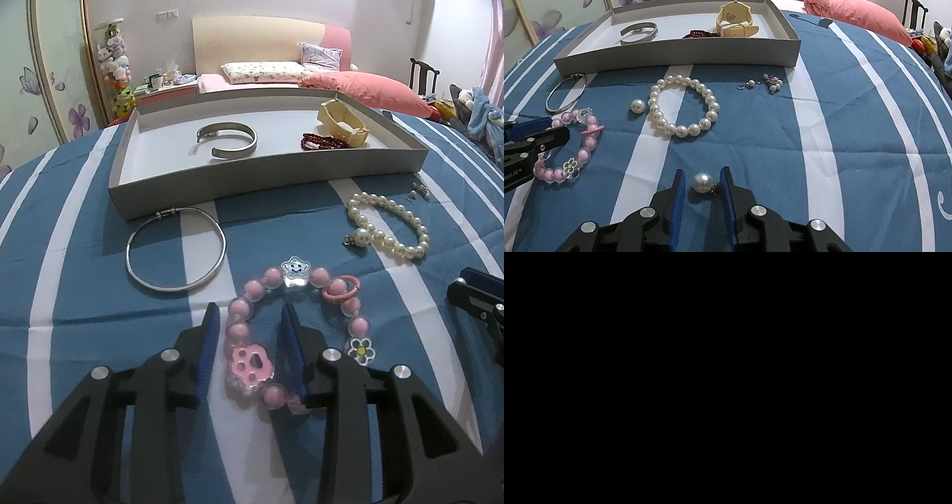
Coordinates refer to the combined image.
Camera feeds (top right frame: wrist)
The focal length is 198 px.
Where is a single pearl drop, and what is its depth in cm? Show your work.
Location: (702, 182)
Opposite edges: (697, 173), (708, 192)
Span in the image = sqrt((708 - 697)**2 + (192 - 173)**2) = 22 px
Actual span ~ 1.4 cm
Distance from the camera = focal length * actual span / span in the image = 198 * 1.4 / 22 = 12.6 cm
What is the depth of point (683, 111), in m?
0.170
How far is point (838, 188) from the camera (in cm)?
11.1
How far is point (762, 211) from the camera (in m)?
0.075
